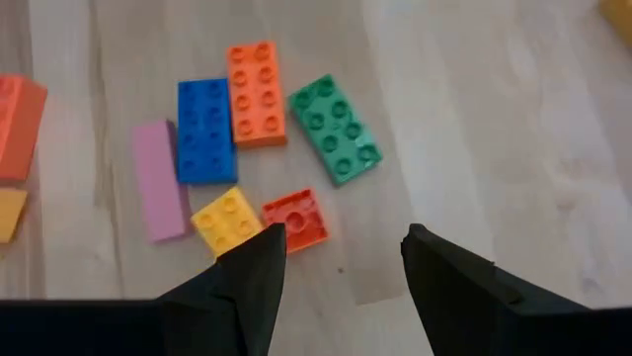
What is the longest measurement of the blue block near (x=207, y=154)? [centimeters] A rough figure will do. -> 6 centimeters
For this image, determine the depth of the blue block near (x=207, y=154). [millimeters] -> 192 millimeters
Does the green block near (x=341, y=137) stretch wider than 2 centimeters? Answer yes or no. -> yes
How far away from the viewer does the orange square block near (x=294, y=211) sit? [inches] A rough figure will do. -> 7 inches
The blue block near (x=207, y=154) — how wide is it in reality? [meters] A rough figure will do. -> 0.03 meters
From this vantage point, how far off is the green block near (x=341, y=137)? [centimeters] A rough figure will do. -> 19 centimeters
